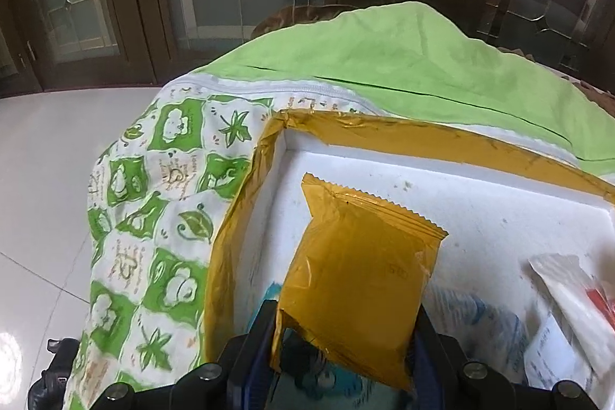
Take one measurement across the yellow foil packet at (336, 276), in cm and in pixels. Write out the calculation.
Actual size ≈ 4.5 cm
Edges: (289, 265), (421, 298)
Apparent size = sqrt((421 - 289)^2 + (298 - 265)^2) = 136 px
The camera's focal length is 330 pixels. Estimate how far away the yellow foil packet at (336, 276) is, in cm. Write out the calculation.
Depth = focal length * actual size / apparent size = 330 * 4.5 / 136 = 10.9 cm
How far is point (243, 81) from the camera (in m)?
0.22
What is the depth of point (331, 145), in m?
0.20
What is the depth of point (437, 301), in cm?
14.9
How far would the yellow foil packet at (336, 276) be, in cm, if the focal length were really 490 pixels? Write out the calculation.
Depth = focal length * actual size / apparent size = 490 * 4.5 / 136 = 16.2 cm
